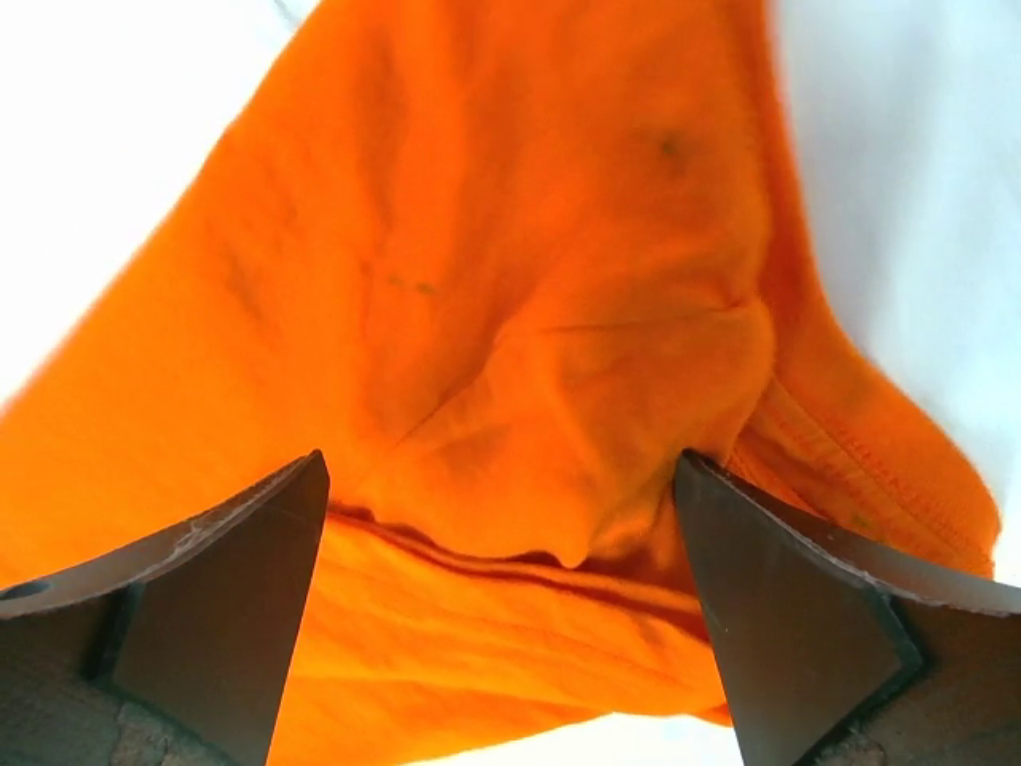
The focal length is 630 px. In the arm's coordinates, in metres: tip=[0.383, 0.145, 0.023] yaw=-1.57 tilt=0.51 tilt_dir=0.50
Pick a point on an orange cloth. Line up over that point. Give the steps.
Orange cloth: pixel (487, 256)
Going straight down, the gripper lands at: (501, 468)
Error right in the picture ≈ -0.006 m
Error up in the picture ≈ 0.048 m
Picture right, in the arm's axes = (cos(yaw), sin(yaw)) = (cos(-1.57), sin(-1.57)) = (0.001, -1.000)
Picture up, in the arm's axes = (-sin(yaw), cos(yaw)) = (1.000, 0.001)
Move = error right * picture right + error up * picture up = -0.006 * (0.001, -1.000) + 0.048 * (1.000, 0.001) = (0.048, 0.006) m
New position = tip + move = (0.383, 0.145) + (0.048, 0.006) = (0.431, 0.151) m
Length of the move = sqrt(0.048^2 + 0.006^2) = 0.048 m
Lined up already (within 0.02 m)? 0.048 >= 0.02, so no
